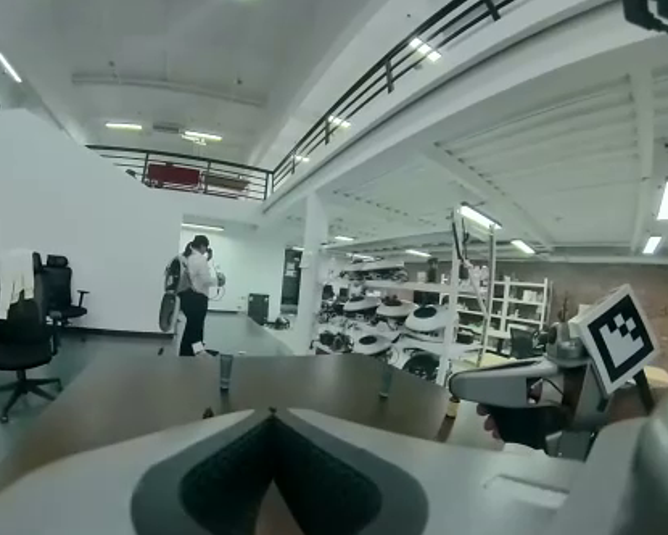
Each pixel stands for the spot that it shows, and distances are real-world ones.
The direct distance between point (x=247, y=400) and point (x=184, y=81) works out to 23.9 feet.
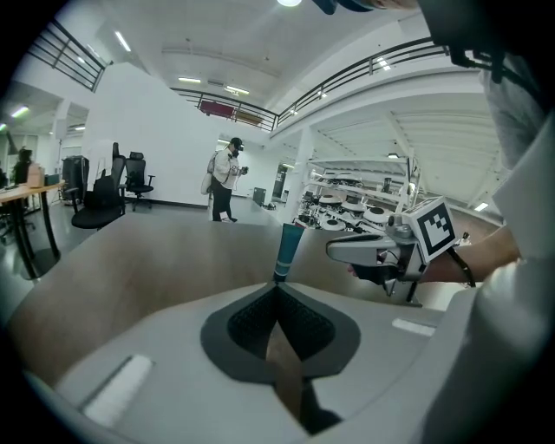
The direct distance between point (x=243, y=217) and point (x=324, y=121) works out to 9.0 feet.
